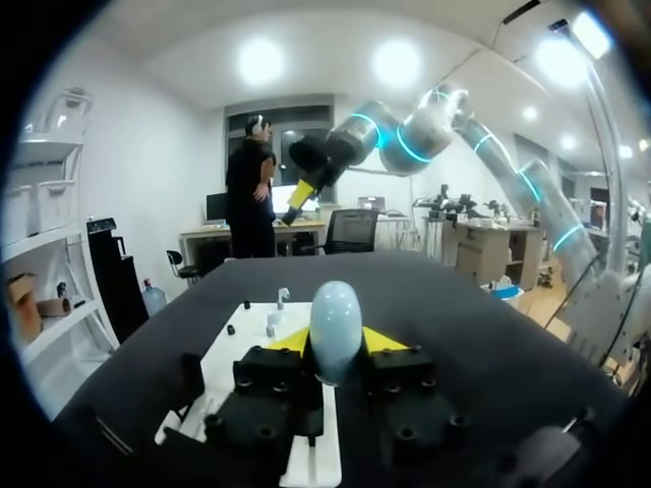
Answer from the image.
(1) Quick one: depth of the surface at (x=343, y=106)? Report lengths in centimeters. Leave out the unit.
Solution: 253.5
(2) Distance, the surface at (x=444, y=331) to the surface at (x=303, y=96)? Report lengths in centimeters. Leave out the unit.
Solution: 321.7
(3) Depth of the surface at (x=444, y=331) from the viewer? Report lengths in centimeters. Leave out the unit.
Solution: 25.2
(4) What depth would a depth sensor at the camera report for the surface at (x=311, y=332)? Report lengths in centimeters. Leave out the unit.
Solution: 9.7
